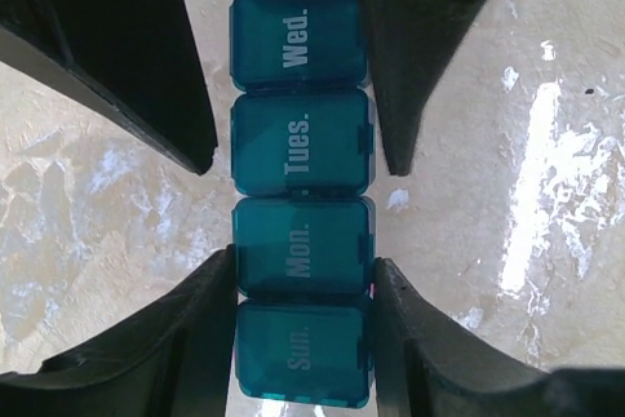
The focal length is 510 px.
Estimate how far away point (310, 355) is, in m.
0.14
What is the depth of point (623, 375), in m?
0.03
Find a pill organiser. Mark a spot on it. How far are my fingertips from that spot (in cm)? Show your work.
Where the fingertips would meet: pixel (305, 269), depth ~ 14.8 cm
Pill organiser: pixel (301, 353), depth ~ 13.7 cm
Forward = object depth - fingertip depth = 13.7 - 14.8 = -1.1 cm
Right of the fingertips ~ -0.1 cm
Down from the fingertips ~ 2.1 cm
Total distance = sqrt(forward**2 + right**2 + down**2) = sqrt((-1.1)**2 + (-0.1)**2 + 2.1**2) = 2.4 cm
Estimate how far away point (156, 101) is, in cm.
11.8
